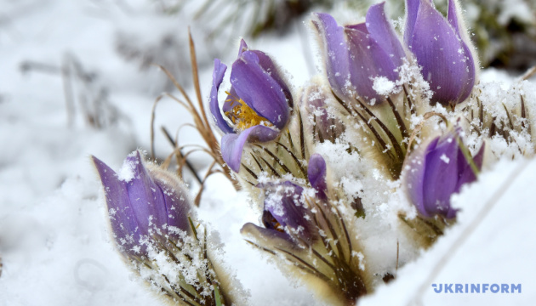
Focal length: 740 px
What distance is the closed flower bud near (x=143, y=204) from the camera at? 10.2 in
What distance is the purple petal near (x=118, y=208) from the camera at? 10.2 in
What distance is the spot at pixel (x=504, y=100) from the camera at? 11.0 in
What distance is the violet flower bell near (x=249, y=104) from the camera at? 10.4 in
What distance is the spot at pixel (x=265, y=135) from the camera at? 10.4 in
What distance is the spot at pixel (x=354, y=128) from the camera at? 10.5 in
